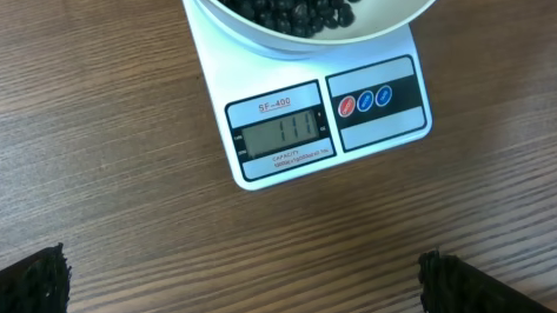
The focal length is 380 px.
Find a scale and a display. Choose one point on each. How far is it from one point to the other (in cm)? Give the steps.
Scale: pixel (315, 111), depth ≈ 26.5 cm
Display: pixel (291, 130), depth ≈ 26.4 cm
Gap in the image plane ≈ 2.1 cm
Depth gap = 26.5 − 26.4 = 0.1 cm
Straight-line distance = √(gap in the image plane² + depth gap²) = √(2.1² + 0.1²) = 2.1 cm
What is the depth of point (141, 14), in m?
0.275
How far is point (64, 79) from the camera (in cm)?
26.5
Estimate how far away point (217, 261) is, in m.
0.271
